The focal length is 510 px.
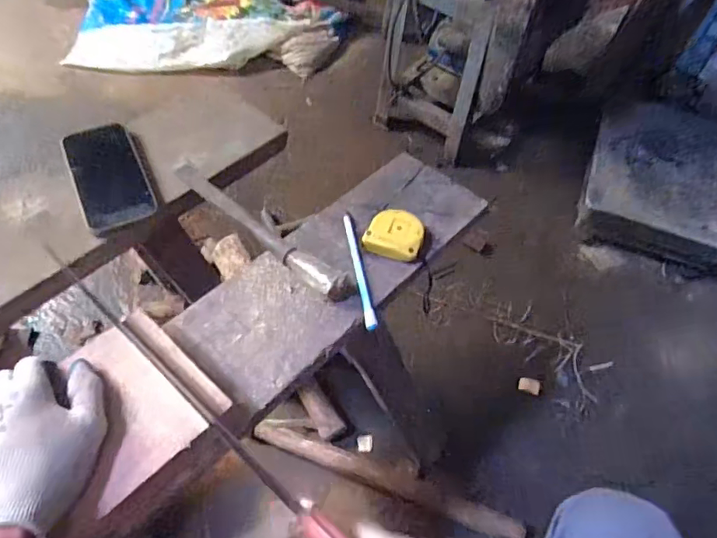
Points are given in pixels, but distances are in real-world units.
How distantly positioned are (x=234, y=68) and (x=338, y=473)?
1168 mm

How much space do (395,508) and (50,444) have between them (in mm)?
619

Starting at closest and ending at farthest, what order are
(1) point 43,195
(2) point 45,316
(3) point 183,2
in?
(1) point 43,195
(2) point 45,316
(3) point 183,2

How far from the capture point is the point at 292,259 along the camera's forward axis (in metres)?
0.518

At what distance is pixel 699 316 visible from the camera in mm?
1067

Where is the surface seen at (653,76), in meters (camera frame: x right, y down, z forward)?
(0.750, -0.489, 1.300)

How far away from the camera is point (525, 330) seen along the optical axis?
3.335 feet

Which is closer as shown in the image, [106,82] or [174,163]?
[174,163]

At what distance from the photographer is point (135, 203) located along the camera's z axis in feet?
1.865

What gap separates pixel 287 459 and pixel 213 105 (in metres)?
0.571

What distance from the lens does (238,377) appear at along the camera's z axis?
1.514ft

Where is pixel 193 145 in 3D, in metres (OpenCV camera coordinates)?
(-0.206, -0.154, 0.639)

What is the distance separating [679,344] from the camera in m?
1.074

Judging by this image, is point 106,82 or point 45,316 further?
point 106,82

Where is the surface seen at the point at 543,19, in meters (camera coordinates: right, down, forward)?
(0.529, -0.714, 1.460)

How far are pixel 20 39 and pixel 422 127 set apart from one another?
1264 millimetres

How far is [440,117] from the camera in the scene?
125.6 cm

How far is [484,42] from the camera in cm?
104.0

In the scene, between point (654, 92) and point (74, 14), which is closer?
point (654, 92)

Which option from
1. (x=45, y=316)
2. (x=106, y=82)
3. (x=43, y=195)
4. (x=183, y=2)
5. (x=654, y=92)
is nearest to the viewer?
(x=43, y=195)

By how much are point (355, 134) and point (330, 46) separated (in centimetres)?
29.8

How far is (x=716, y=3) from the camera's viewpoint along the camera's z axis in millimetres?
1161

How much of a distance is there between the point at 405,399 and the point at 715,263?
0.687 meters
